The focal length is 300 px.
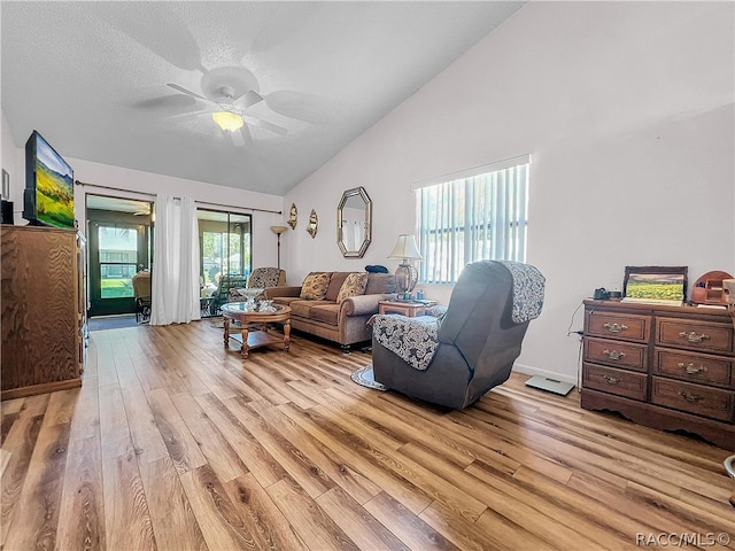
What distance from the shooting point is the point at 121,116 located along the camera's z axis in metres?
3.57

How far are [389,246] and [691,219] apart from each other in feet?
9.29

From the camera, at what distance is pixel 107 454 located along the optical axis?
1519 millimetres

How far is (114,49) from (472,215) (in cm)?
371

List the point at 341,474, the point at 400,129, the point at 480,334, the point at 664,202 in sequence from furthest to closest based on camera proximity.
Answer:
the point at 400,129
the point at 664,202
the point at 480,334
the point at 341,474

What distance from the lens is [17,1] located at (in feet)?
7.15

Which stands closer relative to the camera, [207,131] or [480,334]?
[480,334]

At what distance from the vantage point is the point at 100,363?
9.59 ft

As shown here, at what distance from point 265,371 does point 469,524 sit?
2.10 m

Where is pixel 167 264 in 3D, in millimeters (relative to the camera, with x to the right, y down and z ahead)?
(-3299, -180, 4922)

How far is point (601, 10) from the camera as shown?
7.75ft

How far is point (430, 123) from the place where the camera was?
3580mm

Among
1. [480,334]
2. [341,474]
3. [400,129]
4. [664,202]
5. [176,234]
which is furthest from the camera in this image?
[176,234]

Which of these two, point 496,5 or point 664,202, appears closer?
point 664,202

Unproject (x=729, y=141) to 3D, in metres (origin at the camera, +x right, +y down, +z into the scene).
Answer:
(2.31, -0.85, 1.91)

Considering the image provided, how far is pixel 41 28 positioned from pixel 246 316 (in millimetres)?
2868

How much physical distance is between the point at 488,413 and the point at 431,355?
571 mm

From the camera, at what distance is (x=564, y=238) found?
2600 mm

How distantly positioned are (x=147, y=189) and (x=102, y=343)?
251 cm

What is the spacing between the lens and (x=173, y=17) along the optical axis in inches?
94.8

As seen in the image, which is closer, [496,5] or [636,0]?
[636,0]

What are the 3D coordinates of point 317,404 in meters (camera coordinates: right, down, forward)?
(-0.35, 0.91, 2.11)

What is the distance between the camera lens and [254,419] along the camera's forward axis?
189cm
